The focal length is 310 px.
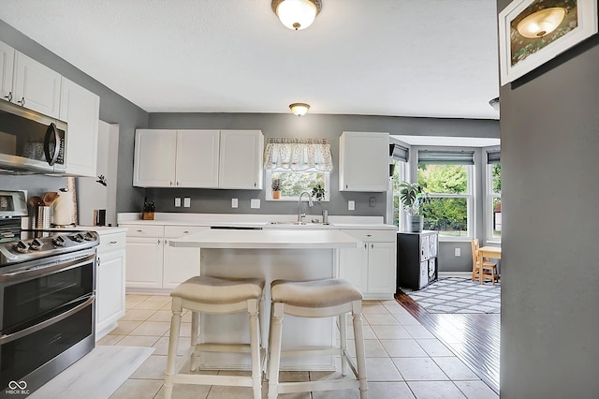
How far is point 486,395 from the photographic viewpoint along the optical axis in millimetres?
1843

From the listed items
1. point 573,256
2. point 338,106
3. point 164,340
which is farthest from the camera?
point 338,106

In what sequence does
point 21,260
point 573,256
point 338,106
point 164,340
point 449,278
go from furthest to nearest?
point 449,278 → point 338,106 → point 164,340 → point 21,260 → point 573,256

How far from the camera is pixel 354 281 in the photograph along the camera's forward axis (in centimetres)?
375

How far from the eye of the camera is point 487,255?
453 cm

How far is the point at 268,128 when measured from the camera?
4371 millimetres

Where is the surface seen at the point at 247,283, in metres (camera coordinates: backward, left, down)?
(-1.66, 0.28, 0.45)

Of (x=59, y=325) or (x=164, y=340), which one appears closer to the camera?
(x=59, y=325)

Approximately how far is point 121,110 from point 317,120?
2502 mm

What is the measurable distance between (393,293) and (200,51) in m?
3.31

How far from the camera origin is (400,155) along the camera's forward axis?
488 cm

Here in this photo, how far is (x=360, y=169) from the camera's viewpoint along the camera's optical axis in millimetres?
4090

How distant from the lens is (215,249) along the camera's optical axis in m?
1.97

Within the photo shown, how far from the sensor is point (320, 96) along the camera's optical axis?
3691mm

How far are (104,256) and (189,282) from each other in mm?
1393

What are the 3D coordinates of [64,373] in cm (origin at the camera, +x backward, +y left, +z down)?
(-204, 154, 114)

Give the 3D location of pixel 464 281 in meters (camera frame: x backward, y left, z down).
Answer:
(-4.73, -2.51, 1.24)

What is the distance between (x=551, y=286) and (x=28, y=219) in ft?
11.2

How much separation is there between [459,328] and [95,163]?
12.4ft

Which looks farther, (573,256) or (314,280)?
(314,280)

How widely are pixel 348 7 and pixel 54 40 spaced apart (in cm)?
239

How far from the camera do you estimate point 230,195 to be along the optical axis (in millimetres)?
4371

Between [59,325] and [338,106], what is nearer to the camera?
[59,325]
